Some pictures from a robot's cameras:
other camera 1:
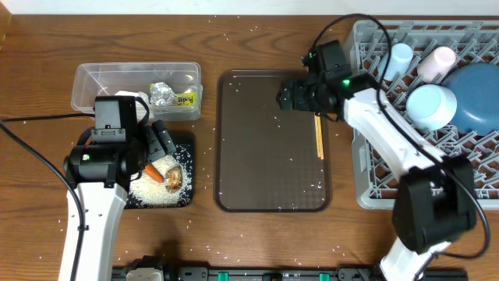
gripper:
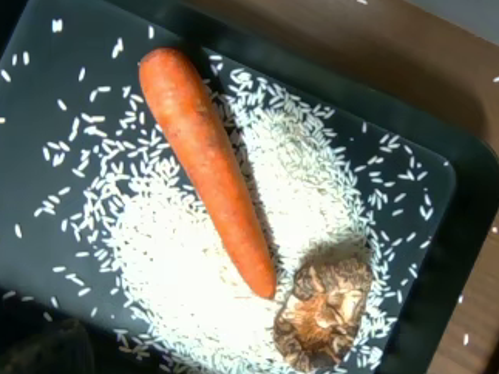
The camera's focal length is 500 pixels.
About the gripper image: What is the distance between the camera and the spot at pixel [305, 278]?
255mm
